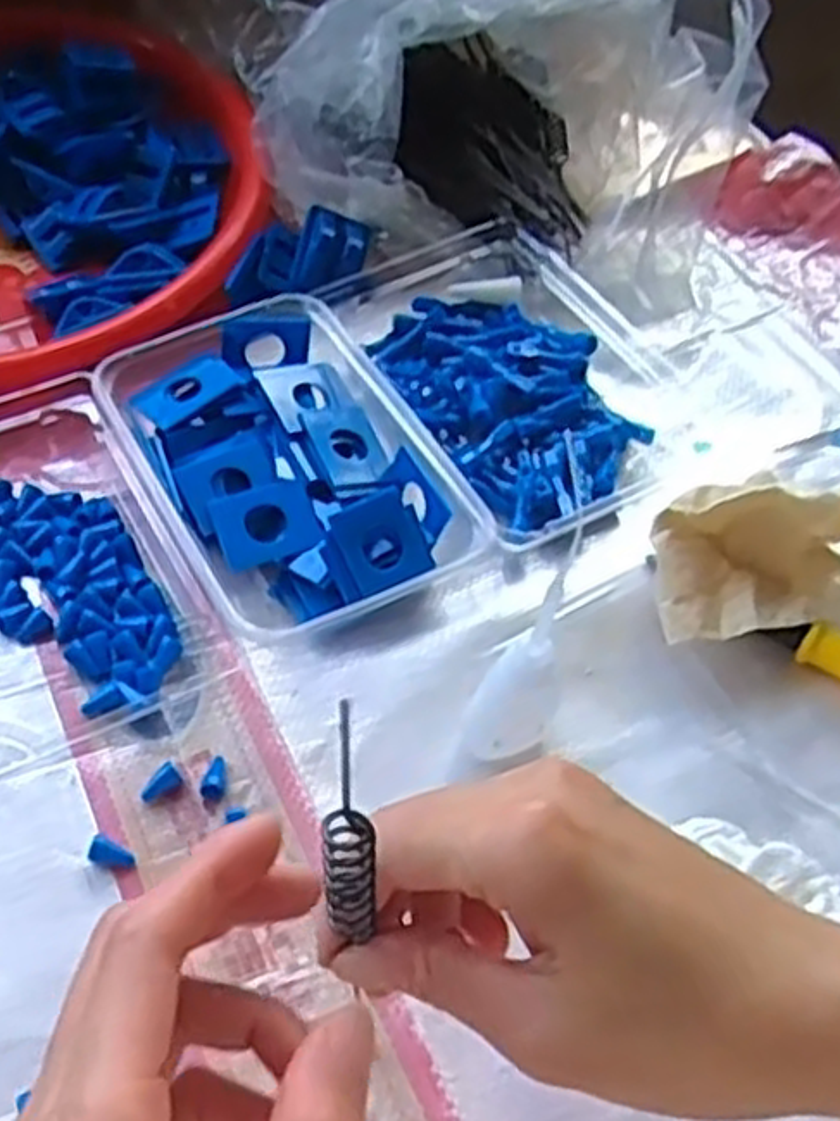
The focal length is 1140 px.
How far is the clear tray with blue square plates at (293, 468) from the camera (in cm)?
48.2
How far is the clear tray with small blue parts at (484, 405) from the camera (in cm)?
52.5
